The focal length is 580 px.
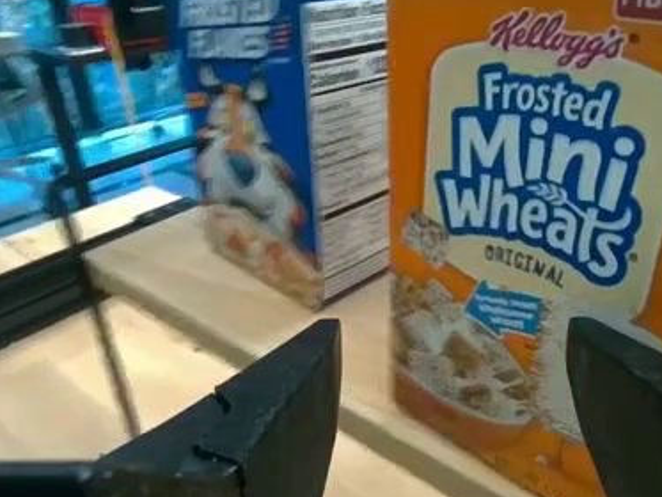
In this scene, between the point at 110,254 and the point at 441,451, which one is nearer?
the point at 441,451

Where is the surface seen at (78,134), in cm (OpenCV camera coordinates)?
(-138.3, -63.8, 338.0)

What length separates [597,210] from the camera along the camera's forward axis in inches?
3.79

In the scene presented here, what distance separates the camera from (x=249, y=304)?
0.701 feet

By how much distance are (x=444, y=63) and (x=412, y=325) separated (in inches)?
2.49

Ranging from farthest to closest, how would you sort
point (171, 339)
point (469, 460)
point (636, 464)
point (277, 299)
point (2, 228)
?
point (2, 228)
point (171, 339)
point (277, 299)
point (469, 460)
point (636, 464)

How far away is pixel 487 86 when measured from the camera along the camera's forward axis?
102 mm

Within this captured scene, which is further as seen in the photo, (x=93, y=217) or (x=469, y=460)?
(x=93, y=217)

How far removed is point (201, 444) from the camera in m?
0.064

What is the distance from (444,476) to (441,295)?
50 millimetres

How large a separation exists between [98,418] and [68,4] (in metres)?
3.423

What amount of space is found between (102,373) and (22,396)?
4.8 centimetres

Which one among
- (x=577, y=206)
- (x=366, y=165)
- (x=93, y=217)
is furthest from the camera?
(x=93, y=217)

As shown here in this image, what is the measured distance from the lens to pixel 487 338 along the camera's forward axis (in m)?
0.125

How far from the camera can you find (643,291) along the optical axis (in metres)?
0.096

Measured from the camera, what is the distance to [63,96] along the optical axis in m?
2.305

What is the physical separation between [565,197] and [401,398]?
0.254 ft

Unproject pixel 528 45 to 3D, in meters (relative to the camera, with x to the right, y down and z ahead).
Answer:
(0.033, -0.035, 0.094)

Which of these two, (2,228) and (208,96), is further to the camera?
(2,228)

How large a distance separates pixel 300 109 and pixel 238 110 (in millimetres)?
32

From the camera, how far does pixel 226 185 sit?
8.58 inches

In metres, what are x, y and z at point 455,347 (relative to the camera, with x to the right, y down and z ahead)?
(0.029, 0.023, 0.132)

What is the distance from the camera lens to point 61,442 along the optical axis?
366mm
